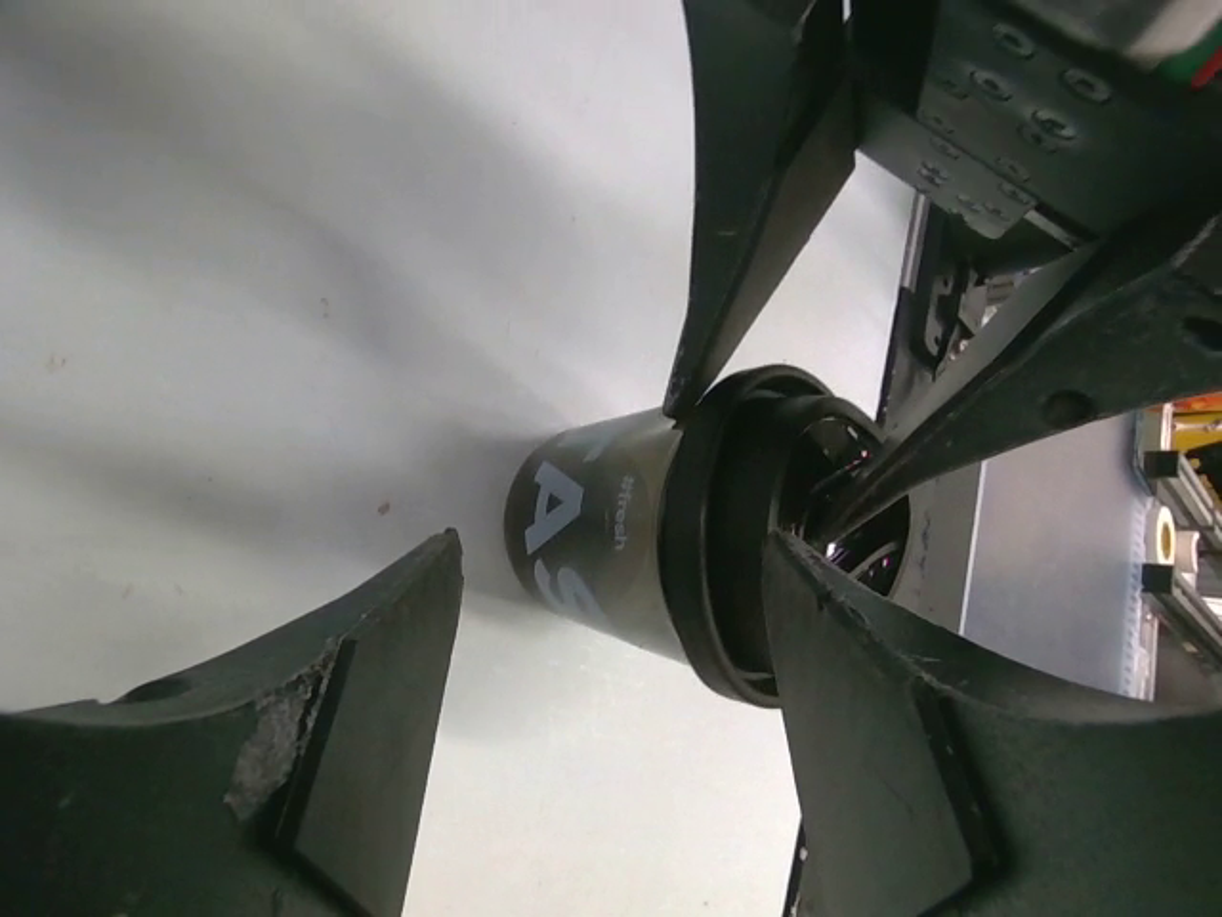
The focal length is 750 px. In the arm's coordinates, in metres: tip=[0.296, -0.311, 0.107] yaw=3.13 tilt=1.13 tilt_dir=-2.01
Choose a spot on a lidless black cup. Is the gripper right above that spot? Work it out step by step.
Lidless black cup: pixel (642, 516)
Going straight down, the gripper lands at: (396, 547)
Error right in the picture ≈ 0.025 m
Error up in the picture ≈ 0.007 m
Picture right, in the arm's axes = (cos(yaw), sin(yaw)) = (cos(3.13), sin(3.13)) = (-1.000, 0.012)
Picture up, in the arm's axes = (-sin(yaw), cos(yaw)) = (-0.012, -1.000)
Move = error right × picture right + error up × picture up = 0.025 × (-1.000, 0.012) + 0.007 × (-0.012, -1.000) = (-0.025, -0.007) m
New position = tip + move = (0.296, -0.311) + (-0.025, -0.007) = (0.271, -0.318) m
Length of the move = √((-0.025)² + (-0.007)²) = 0.026 m
Lined up (within 0.02 m)? 0.026 ≥ 0.02, so no
